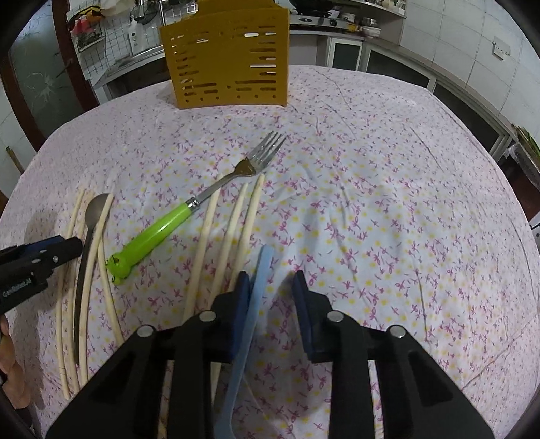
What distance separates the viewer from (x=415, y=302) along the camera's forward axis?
110mm

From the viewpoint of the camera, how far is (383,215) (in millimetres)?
147

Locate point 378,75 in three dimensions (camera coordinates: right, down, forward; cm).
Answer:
(24.2, -32.2, 34.0)

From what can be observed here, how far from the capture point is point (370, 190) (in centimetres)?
16.0

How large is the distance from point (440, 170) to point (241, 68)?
260 mm

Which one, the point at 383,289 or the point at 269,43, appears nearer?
the point at 383,289

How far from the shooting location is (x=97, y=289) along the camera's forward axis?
11.5 cm

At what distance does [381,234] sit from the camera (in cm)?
13.9

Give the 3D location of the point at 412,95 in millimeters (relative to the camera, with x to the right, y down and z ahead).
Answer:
(283, -248, 292)

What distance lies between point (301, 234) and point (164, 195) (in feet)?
0.378

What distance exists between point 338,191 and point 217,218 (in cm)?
9.4

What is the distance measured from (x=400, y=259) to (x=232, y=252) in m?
0.118

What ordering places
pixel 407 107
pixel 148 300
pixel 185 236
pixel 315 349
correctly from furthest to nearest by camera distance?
1. pixel 407 107
2. pixel 185 236
3. pixel 148 300
4. pixel 315 349

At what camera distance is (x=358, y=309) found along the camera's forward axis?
11.2 centimetres

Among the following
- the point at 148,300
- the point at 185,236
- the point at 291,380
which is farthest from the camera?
the point at 185,236

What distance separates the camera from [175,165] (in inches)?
7.04

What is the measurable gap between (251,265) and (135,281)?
85mm

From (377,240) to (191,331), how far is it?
13.0cm

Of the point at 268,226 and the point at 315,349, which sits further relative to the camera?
the point at 268,226

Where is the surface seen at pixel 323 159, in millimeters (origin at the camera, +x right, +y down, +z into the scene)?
(48, -54, 178)

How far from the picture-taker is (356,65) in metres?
1.058

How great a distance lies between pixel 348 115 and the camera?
223 mm
